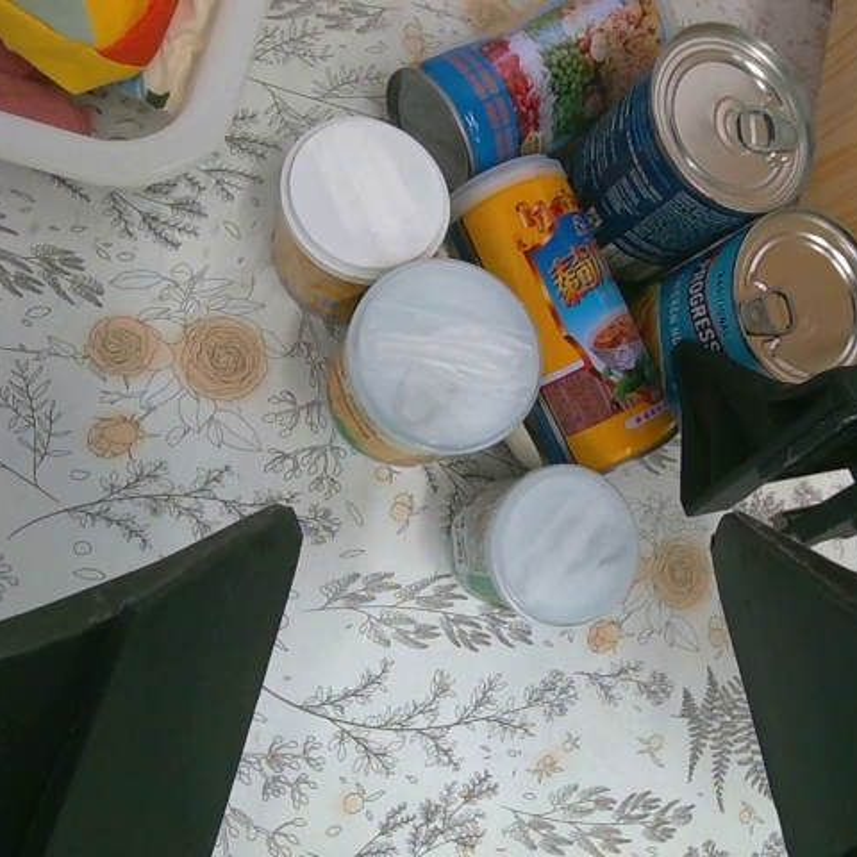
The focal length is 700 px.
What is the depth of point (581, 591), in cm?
28.8
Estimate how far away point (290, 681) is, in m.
0.31
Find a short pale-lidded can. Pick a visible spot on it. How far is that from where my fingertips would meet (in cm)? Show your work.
Where the fingertips would meet: at (497, 524), depth ≈ 14.9 cm
Short pale-lidded can: at (556, 541), depth ≈ 28.5 cm
Ahead = object depth − fingertip depth = 28.5 − 14.9 = 13.6 cm
Right of the fingertips ≈ 2.1 cm
Down from the fingertips ≈ 2.4 cm
Total distance = √(ahead² + right² + down²) = √(13.6² + 2.1² + 2.4²) = 14.0 cm
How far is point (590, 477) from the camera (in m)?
0.29
